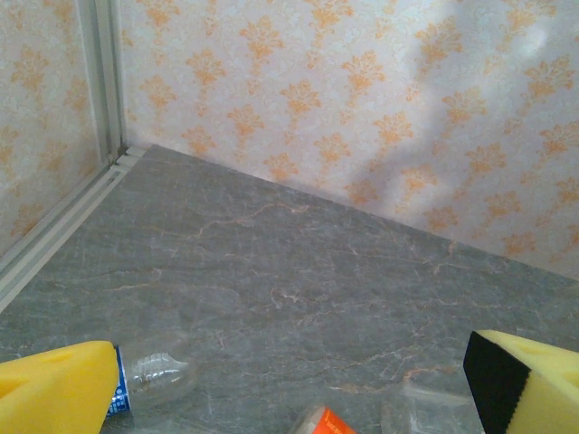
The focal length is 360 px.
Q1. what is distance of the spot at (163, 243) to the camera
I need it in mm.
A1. approximately 474 millimetres

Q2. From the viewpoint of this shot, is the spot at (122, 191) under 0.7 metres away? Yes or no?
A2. yes

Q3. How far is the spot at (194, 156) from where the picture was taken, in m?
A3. approximately 0.617 metres

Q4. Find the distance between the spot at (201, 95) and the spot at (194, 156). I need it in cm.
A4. approximately 11.5 centimetres

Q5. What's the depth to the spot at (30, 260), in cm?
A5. approximately 42.2 centimetres

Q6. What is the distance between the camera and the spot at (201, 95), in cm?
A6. approximately 54.0 centimetres

